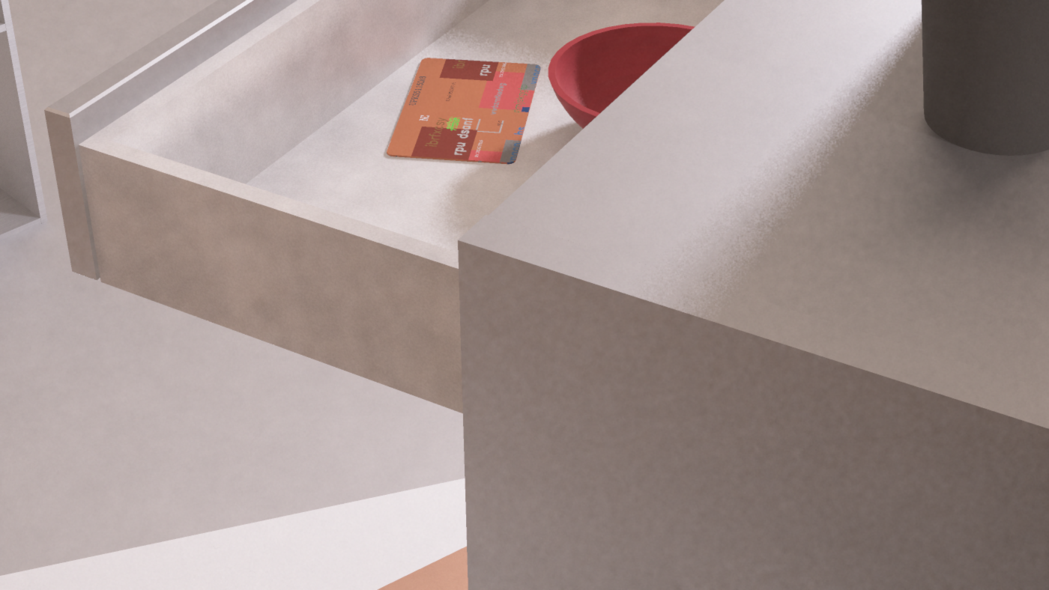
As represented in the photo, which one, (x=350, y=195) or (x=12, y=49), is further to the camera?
(x=12, y=49)

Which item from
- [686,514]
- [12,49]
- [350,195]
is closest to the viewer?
[686,514]

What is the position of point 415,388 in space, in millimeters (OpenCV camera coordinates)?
(-38, 32, 645)

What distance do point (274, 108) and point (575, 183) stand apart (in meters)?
0.211

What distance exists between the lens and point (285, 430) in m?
2.345

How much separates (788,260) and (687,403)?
52 mm

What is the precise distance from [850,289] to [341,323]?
0.191 meters

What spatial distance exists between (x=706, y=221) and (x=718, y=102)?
0.074 meters

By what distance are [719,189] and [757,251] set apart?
1.40 inches

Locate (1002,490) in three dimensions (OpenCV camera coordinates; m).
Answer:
(0.129, 0.053, 0.505)

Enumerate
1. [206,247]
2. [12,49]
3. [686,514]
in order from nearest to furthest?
[686,514] < [206,247] < [12,49]

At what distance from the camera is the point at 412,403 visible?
94.02 inches

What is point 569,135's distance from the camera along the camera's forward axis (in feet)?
2.583

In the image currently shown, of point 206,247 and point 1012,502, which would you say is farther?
point 206,247

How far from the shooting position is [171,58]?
0.704 meters

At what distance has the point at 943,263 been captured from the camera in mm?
551

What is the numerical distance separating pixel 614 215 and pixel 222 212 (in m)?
0.152

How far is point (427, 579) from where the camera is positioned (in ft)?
3.664

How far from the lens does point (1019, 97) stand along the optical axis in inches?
23.05

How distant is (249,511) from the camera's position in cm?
222.1

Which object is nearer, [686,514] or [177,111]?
[686,514]

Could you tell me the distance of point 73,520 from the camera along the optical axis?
86.93 inches

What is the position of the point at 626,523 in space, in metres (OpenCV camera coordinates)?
(0.032, 0.072, 0.587)
